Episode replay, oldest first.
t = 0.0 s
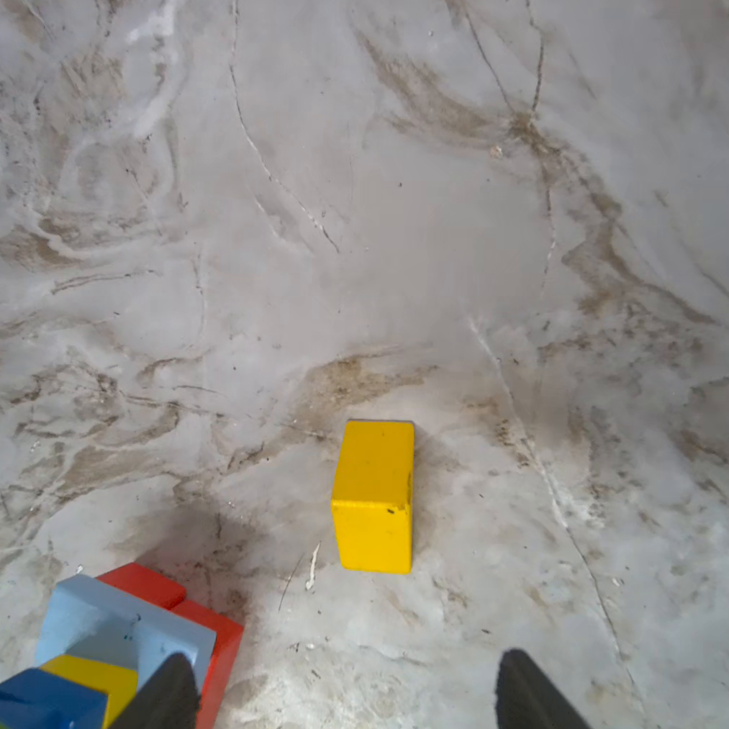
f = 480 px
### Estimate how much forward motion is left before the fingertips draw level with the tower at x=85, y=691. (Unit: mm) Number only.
37

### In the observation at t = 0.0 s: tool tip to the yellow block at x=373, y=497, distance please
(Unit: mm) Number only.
85

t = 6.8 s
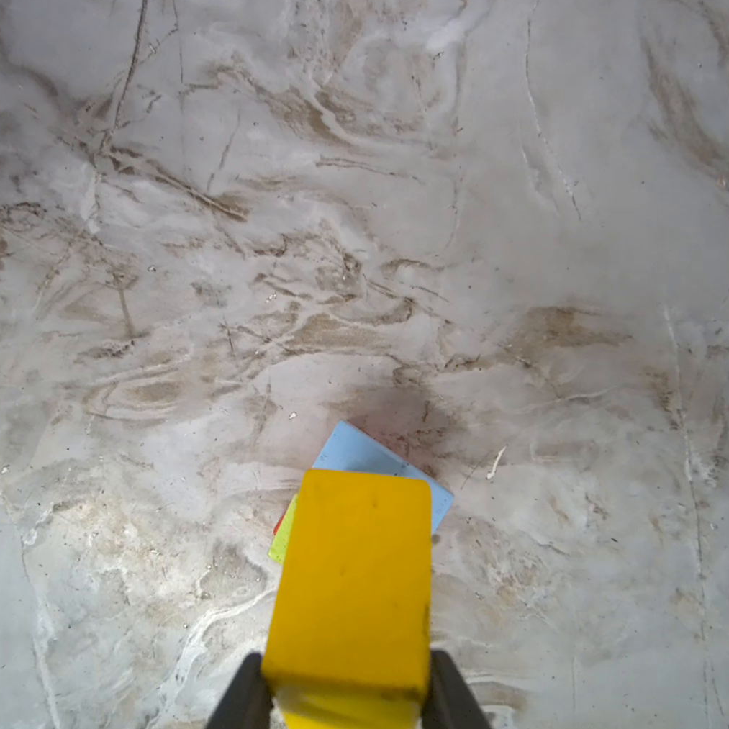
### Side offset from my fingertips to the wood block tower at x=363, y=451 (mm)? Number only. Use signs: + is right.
+9

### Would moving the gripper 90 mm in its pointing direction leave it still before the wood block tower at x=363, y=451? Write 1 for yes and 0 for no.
1

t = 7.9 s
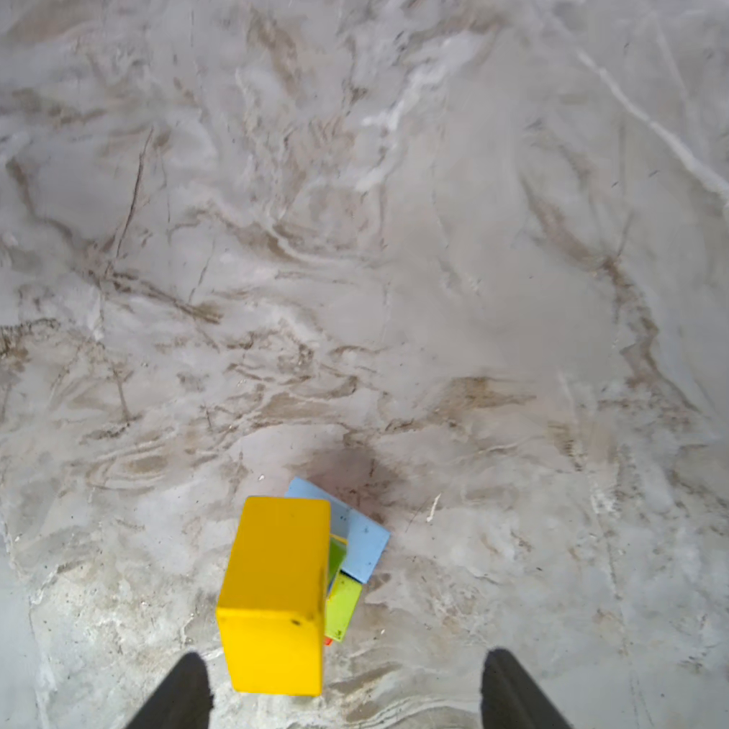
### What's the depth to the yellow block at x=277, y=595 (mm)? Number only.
137

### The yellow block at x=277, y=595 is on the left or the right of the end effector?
left

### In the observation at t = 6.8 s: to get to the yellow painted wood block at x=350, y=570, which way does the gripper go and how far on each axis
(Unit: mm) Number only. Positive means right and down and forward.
[+2, -15, +11]

